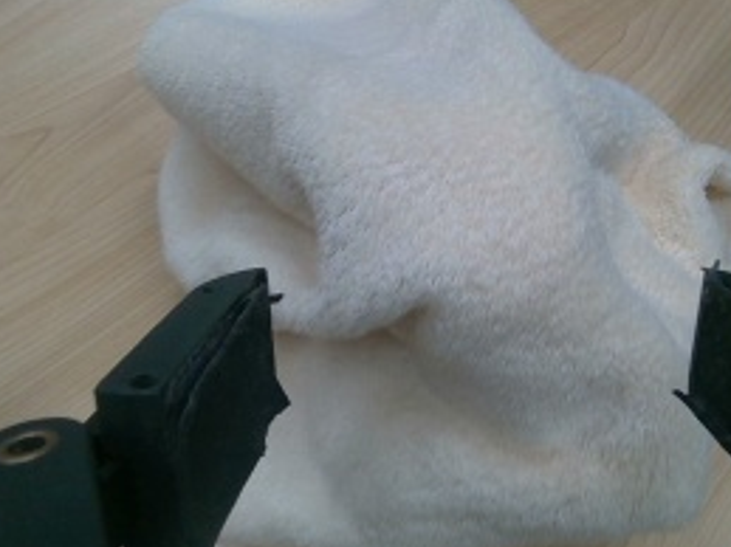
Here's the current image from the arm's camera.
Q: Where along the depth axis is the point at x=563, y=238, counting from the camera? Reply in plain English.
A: The scene depth at the point at x=563, y=238 is 12.5 cm.
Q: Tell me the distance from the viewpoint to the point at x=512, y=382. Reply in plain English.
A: The point at x=512, y=382 has a depth from the camera of 13.2 cm.
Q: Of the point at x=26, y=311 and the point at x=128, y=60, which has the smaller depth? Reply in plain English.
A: From the camera's viewpoint, the closer of the point at x=26, y=311 and the point at x=128, y=60 is the point at x=26, y=311.
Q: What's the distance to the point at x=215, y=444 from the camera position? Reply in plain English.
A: In this image, the depth of the point at x=215, y=444 is roughly 8.0 cm.
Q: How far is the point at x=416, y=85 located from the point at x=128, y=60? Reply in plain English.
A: The vector from the point at x=416, y=85 to the point at x=128, y=60 has a length of 20.9 cm.
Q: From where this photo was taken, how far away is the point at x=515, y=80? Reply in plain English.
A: Looking through the camera, the point at x=515, y=80 is about 14.2 cm away.
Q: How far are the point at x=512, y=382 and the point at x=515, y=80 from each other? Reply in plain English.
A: The vector from the point at x=512, y=382 to the point at x=515, y=80 has a length of 7.0 cm.
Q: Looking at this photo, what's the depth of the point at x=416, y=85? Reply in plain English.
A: The photo places the point at x=416, y=85 at a depth of 14.5 cm.
